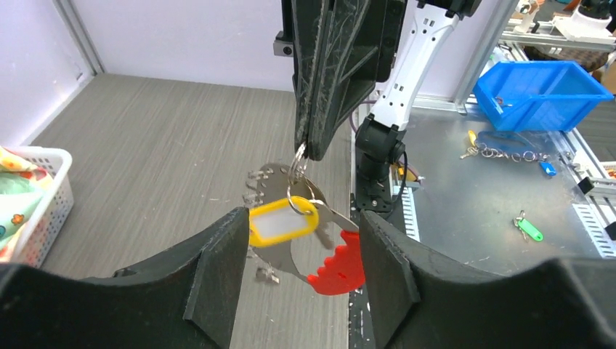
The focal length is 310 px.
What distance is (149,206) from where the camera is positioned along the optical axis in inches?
23.46

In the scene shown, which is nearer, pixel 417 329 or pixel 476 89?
pixel 417 329

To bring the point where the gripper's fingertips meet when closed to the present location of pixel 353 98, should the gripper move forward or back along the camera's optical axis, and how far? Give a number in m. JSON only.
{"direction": "forward", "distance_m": 0.032}

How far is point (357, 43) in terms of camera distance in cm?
17.3

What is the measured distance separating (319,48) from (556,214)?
710 millimetres

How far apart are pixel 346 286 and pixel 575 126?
35.40 inches

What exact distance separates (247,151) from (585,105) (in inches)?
31.47

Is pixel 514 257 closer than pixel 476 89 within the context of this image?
Yes

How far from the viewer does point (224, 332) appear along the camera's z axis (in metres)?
0.11

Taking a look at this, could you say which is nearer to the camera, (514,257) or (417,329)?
(417,329)

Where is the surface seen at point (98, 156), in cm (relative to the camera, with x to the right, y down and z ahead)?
(-45.0, -4.3, 67.0)

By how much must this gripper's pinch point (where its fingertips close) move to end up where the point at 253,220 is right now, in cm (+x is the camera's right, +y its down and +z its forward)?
(-2.7, 0.6, 2.2)

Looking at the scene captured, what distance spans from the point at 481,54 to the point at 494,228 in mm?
428

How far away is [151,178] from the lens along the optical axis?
2.097ft

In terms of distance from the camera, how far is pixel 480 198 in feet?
2.12

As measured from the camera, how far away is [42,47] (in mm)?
725

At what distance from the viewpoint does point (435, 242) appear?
1.888 feet

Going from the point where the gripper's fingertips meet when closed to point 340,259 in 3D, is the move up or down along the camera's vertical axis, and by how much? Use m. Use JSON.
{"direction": "down", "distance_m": 0.033}

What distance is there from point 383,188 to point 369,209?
0.208 ft

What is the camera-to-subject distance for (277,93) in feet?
2.79

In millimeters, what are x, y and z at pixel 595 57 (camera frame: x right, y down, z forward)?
(1105, -456, 1195)

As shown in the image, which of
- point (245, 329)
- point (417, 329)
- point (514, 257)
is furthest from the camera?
point (514, 257)

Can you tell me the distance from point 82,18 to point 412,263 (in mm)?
1017

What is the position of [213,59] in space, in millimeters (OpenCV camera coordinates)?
(-251, -314, 837)

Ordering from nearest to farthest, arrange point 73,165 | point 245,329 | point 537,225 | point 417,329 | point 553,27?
1. point 417,329
2. point 245,329
3. point 537,225
4. point 73,165
5. point 553,27

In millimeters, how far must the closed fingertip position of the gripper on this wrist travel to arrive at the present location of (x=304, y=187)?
14

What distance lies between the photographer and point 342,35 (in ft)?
0.47
